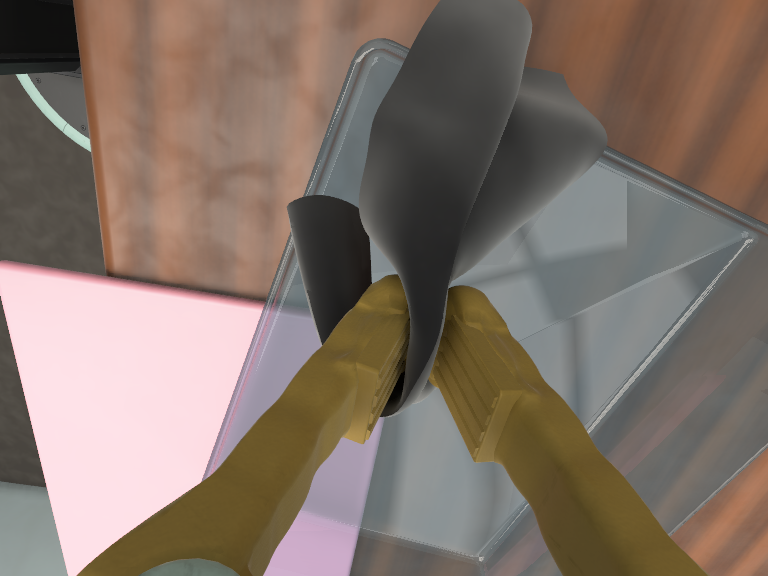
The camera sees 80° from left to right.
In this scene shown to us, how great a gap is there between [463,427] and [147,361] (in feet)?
0.89

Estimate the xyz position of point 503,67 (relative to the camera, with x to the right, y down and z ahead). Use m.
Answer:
(0.035, -0.064, 0.134)

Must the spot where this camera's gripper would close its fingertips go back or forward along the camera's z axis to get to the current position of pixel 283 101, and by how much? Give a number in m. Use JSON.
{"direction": "forward", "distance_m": 0.110}

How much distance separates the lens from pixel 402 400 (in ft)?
0.37

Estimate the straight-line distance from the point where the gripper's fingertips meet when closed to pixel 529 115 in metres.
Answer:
0.07

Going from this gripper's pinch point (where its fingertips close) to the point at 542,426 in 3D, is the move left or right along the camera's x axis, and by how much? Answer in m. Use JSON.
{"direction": "right", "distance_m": 0.020}

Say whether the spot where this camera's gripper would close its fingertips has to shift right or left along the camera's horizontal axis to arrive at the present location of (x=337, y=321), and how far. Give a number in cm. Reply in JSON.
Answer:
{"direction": "left", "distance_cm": 2.5}

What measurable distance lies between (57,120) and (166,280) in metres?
0.69

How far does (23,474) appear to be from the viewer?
4.798ft

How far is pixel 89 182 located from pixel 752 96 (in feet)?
3.82

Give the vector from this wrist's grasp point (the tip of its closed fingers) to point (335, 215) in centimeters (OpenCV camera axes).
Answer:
(-2.8, -3.4, 2.0)

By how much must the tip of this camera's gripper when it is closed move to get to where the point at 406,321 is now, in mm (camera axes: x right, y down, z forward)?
(-6, -2, -22)

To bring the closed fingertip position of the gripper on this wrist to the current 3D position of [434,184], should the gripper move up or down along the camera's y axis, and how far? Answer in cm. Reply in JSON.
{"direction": "up", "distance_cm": 3.5}

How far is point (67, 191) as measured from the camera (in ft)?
3.40

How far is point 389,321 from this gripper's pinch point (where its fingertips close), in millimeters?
26

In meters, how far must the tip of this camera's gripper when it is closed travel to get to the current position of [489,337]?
0.03

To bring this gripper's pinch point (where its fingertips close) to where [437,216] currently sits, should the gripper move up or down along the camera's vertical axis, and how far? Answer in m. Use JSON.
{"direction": "up", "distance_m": 0.027}

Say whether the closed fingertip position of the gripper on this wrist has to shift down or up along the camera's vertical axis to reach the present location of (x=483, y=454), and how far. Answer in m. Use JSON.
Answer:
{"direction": "down", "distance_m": 0.028}

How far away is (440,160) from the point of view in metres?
0.11

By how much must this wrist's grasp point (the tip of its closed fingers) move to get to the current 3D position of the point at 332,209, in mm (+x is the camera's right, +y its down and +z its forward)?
(-29, -37, 21)
